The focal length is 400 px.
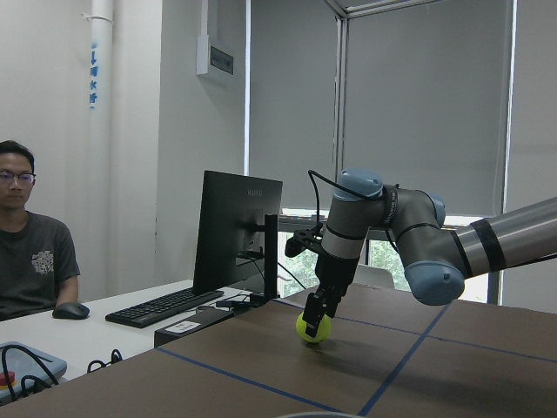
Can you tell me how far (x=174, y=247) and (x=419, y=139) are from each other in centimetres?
163.4

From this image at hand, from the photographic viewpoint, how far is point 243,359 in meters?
0.714

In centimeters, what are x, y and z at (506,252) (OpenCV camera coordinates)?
(32.3, 6.0, 57.4)

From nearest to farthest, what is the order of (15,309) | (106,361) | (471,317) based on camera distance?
(106,361), (471,317), (15,309)

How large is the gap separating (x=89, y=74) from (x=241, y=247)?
1.954 meters

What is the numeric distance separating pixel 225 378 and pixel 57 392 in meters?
0.241

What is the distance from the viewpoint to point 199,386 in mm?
607

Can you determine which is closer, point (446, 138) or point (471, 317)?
point (471, 317)

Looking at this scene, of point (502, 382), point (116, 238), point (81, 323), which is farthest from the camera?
point (116, 238)

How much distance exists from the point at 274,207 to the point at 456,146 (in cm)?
146.5

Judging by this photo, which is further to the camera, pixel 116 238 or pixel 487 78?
pixel 116 238

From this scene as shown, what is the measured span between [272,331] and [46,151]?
7.077 ft

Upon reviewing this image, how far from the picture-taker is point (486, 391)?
62.8cm

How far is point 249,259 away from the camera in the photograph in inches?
48.92

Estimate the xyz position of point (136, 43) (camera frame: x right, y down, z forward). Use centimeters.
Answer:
(-82.6, -97.2, 234.1)

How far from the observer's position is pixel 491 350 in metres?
0.801

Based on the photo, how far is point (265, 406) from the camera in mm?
558

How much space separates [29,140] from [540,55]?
284.9 centimetres

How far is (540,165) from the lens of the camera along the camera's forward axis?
83.54 inches

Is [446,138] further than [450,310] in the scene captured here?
Yes

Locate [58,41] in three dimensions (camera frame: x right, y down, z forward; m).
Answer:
(-1.321, -1.018, 2.419)

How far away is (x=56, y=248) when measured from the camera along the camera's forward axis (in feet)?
5.470

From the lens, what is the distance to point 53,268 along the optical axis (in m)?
1.642
